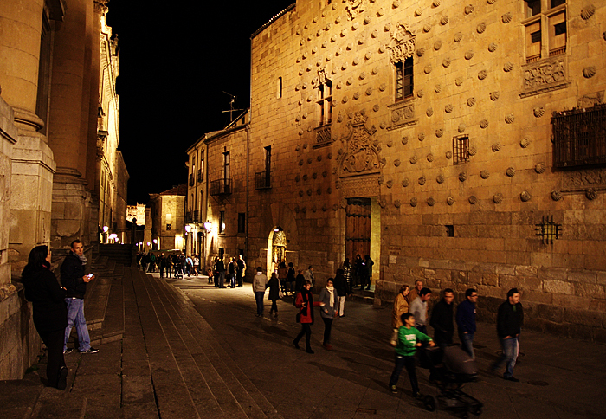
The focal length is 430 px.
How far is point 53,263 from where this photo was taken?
27.9 ft

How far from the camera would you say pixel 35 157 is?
700cm

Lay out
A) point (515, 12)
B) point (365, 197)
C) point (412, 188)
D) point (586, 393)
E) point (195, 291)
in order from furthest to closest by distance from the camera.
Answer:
point (195, 291) > point (365, 197) > point (412, 188) > point (515, 12) > point (586, 393)

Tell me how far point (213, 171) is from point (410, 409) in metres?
23.9

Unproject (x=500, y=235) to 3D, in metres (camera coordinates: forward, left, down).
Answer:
(11.29, -5.14, 0.66)

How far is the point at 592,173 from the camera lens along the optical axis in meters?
9.52

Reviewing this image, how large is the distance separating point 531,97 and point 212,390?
9975 mm

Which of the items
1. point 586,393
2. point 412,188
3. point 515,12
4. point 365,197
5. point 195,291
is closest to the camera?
point 586,393

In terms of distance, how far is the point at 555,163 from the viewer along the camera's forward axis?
10.1m

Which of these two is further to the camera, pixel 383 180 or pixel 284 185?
pixel 284 185

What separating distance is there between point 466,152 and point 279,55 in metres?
12.2

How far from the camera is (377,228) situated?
64.3ft

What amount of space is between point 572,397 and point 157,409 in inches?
224

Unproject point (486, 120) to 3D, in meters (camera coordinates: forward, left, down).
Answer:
(11.86, -5.00, -2.42)

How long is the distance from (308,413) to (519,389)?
334 cm

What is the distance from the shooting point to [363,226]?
1772cm

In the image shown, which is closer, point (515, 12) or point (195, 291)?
point (515, 12)

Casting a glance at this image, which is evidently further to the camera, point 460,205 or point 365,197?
point 365,197

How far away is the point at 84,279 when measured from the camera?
6.21 meters

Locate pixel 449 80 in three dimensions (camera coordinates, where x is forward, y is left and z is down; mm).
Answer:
(12984, -4383, -3866)

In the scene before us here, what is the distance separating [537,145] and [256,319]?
340 inches

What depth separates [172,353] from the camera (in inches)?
289

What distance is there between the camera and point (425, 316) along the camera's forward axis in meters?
7.69
